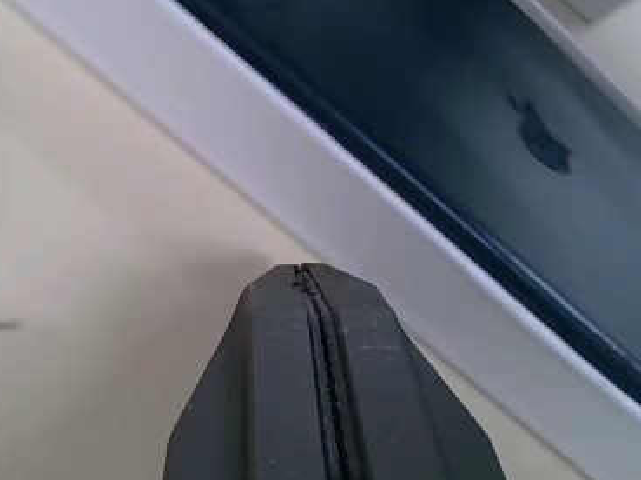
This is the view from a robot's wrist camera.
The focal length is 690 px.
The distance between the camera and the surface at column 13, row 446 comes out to 7.4 cm.
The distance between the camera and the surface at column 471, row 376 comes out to 12.1 cm.
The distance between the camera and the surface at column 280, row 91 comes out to 9.9 cm.
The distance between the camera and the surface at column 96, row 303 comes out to 8.8 cm.
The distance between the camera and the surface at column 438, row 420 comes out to 6.8 cm.
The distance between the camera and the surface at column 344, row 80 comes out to 10.6 cm.
